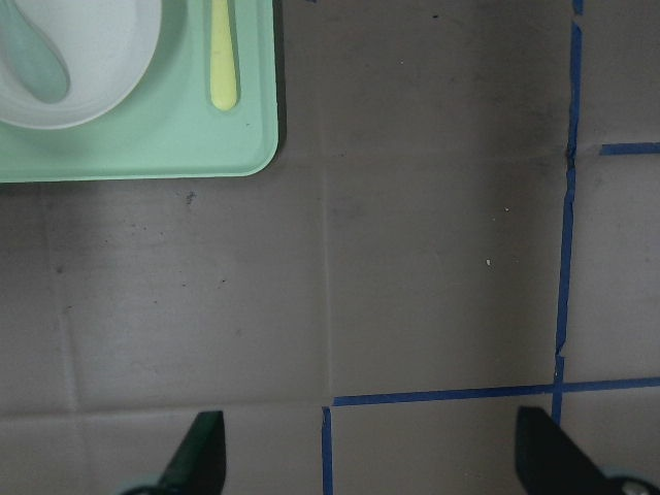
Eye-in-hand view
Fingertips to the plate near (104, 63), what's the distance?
15.1 inches
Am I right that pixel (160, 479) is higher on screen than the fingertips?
no
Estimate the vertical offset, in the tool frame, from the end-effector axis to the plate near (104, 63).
7.4 inches up
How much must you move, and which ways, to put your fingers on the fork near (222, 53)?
4.2 inches left / 7.8 inches up / 10.5 inches forward
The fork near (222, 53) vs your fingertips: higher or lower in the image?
higher
